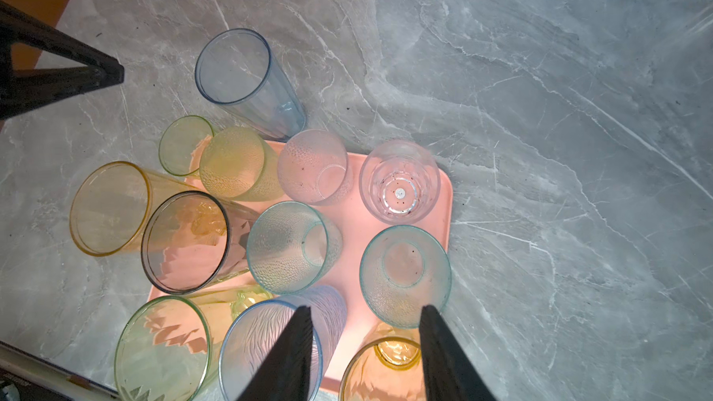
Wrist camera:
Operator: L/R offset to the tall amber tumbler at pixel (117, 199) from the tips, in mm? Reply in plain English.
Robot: To be in line with the tall amber tumbler at pixel (117, 199), the fingertips should slide 250 millimeters to the left.
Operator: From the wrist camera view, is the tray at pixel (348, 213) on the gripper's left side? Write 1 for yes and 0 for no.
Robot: 1
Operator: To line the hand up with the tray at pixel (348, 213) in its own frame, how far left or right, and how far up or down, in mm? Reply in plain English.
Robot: To line the gripper up with the tray at pixel (348, 213) in its own frame, it should move 33 millimeters to the left and 124 millimeters down.
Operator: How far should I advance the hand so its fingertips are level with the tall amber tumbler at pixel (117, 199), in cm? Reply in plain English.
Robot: Only counting the approach direction, the tall amber tumbler at pixel (117, 199) is forward of the fingertip plane by 15.6 centimeters.
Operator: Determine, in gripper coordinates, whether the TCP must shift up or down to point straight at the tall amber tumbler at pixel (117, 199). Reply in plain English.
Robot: For pointing at the tall amber tumbler at pixel (117, 199), the required vertical shift in the gripper's own frame is down.
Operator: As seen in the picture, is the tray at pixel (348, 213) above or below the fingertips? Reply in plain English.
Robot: The tray at pixel (348, 213) appears above the fingertips in the picture.
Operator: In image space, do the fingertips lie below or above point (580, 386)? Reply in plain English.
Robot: In the photo, the fingertips are above point (580, 386).
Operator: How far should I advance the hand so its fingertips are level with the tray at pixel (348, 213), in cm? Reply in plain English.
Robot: Only counting the approach direction, the tray at pixel (348, 213) is forward of the fingertip plane by 23.7 centimeters.
